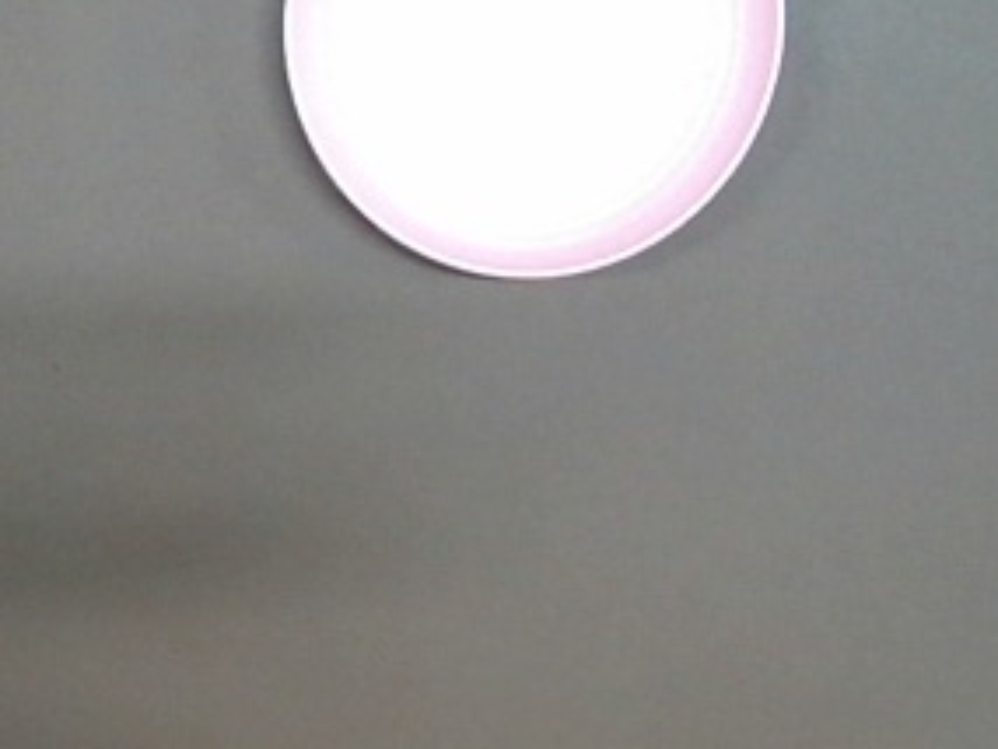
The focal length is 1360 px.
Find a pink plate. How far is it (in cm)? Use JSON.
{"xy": [534, 12], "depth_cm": 54.8}
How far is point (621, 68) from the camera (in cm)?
55.1
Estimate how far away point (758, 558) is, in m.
0.602
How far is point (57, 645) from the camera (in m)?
0.620
